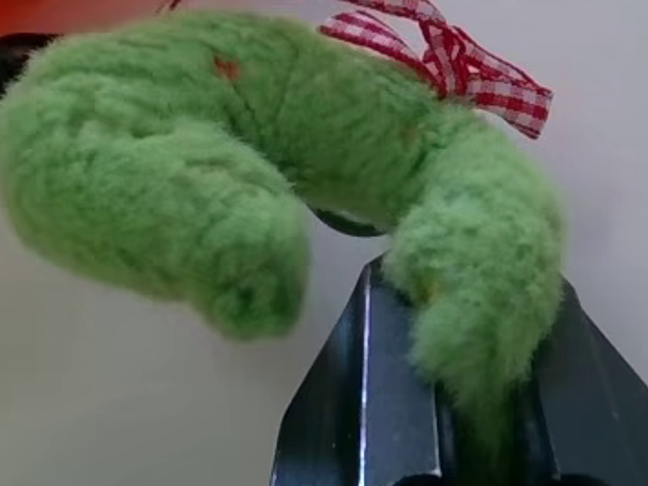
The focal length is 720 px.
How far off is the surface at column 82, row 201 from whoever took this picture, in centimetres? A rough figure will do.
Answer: Approximately 7 cm
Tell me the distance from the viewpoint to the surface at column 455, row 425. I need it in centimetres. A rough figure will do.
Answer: Approximately 6 cm
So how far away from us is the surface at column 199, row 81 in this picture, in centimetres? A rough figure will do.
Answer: Approximately 9 cm
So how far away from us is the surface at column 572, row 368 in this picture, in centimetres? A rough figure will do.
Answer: Approximately 6 cm
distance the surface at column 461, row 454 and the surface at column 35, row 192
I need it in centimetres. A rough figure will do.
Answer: Approximately 5 cm
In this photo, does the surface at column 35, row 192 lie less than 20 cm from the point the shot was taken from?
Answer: Yes
